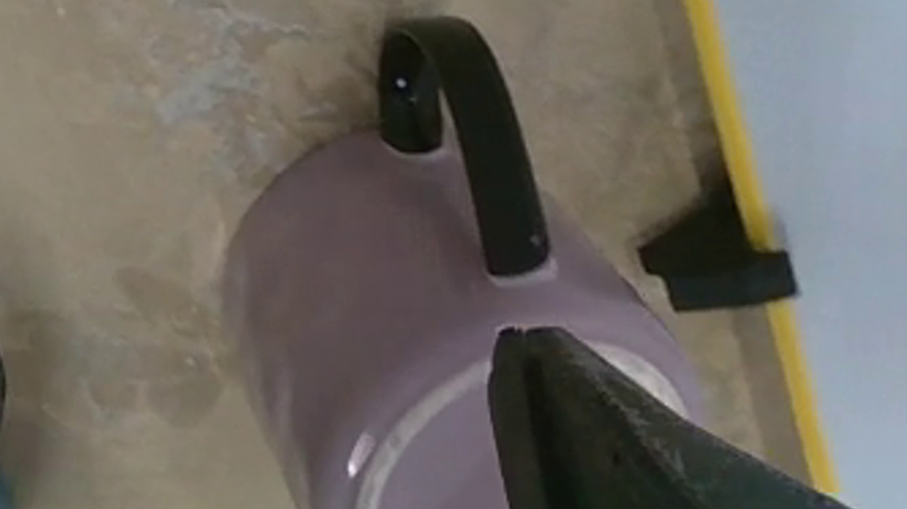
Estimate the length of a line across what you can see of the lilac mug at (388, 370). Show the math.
True size ≈ 7.6 cm
Endpoints: (272, 445), (589, 243)
Size in pixels = √((589 − 272)² + (445 − 243)²) = 376 px
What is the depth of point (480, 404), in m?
0.214
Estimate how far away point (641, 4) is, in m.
0.290
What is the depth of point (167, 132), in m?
0.271
